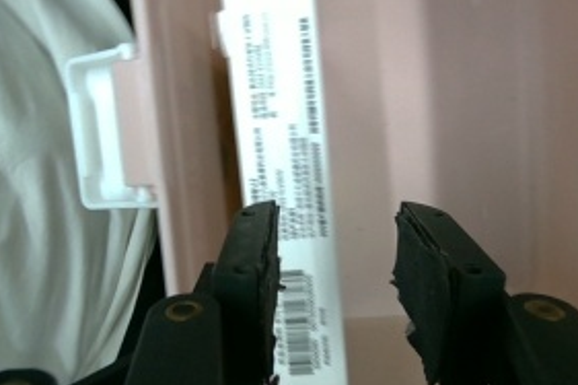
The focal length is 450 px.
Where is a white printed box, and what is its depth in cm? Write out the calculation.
Position in the image: (282, 157)
Edge pixels: (243, 198), (329, 190)
Apparent size = sqrt((329 - 243)^2 + (198 - 190)^2) = 86 px
Physical size: about 2.8 cm
Depth = focal length * physical size / apparent size = 450 * 2.8 / 86 = 14.7 cm
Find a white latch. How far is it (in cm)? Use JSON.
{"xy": [103, 126], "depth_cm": 13.7}
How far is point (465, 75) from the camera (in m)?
0.226
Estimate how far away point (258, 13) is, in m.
0.136
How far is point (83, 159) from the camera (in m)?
0.137
